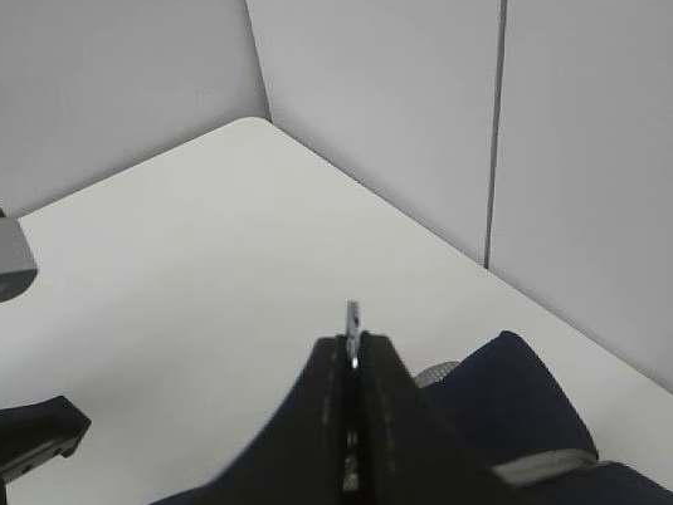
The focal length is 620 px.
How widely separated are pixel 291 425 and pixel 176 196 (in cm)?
63.6

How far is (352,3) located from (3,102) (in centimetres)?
36.6

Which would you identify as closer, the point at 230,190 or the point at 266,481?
the point at 266,481

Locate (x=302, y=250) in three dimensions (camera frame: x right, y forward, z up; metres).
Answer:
(-0.033, 0.594, 0.002)

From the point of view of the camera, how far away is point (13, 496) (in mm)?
443

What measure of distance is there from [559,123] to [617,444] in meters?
0.216

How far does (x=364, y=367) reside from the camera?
10.1cm

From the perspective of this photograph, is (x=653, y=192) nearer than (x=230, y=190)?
Yes

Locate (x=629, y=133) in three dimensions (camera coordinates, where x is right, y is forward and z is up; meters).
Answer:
(0.173, 0.360, 0.070)

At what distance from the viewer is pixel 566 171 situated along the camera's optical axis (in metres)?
0.414

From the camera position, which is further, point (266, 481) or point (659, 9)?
point (659, 9)

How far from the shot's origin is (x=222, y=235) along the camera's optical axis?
0.629 metres

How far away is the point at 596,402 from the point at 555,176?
0.162m

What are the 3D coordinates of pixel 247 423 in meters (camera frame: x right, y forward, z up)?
(-0.066, 0.461, -0.127)

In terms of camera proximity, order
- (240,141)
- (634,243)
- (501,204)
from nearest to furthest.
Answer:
(634,243)
(501,204)
(240,141)

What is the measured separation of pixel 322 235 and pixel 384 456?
532mm

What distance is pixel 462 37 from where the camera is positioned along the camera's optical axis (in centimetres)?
43.7

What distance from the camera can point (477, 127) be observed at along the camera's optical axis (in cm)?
46.8

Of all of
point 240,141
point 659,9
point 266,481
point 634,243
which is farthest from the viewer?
point 240,141

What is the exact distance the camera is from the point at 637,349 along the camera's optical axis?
1.437 ft

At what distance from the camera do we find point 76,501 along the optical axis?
0.432 metres

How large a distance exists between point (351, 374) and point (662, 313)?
1.221 ft

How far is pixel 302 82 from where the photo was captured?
0.677m
